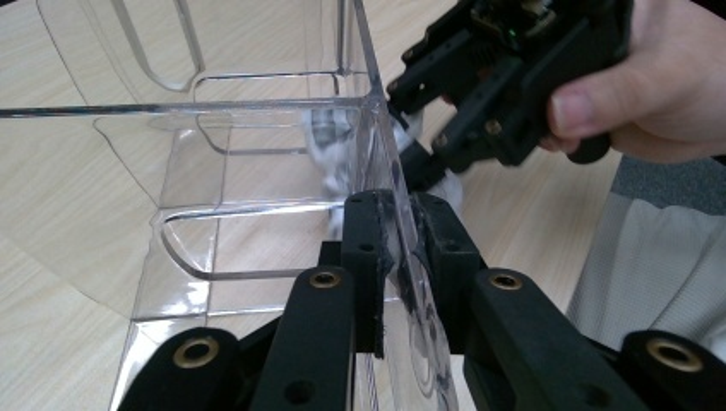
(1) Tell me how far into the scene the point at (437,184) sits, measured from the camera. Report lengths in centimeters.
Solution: 17.2 centimeters
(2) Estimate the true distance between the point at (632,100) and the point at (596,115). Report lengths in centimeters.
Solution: 1.4 centimeters
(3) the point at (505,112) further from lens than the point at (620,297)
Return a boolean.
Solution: false
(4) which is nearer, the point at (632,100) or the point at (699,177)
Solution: the point at (632,100)
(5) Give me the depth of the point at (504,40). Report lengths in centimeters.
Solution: 15.5 centimeters
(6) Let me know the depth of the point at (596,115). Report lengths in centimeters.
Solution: 13.5 centimeters
